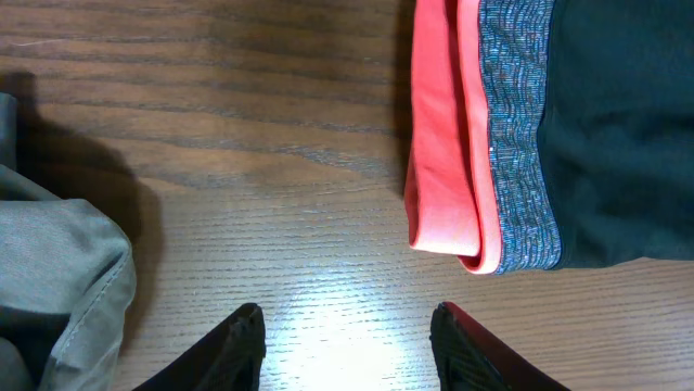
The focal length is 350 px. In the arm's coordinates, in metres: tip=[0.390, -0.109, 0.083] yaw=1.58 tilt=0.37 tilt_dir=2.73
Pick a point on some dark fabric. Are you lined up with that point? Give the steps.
Dark fabric: at (615, 131)
Spot straight below the gripper: (319, 239)
Offset right in the picture ≈ 0.160 m
Offset up in the picture ≈ 0.059 m
Picture right, in the arm's axes = (cos(yaw), sin(yaw)) = (cos(1.58), sin(1.58)) = (-0.009, 1.000)
Picture up, in the arm's axes = (-sin(yaw), cos(yaw)) = (-1.000, -0.009)
Move = offset right × picture right + offset up × picture up = 0.160 × (-0.009, 1.000) + 0.059 × (-1.000, -0.009) = (-0.060, 0.159) m
Goal = tip + move = (0.390, -0.109) + (-0.060, 0.159) = (0.330, 0.050) m
Distance to move = √((-0.060)² + 0.159²) = 0.170 m
Lined up (within 0.02 m)? 0.170 ≥ 0.02, so no
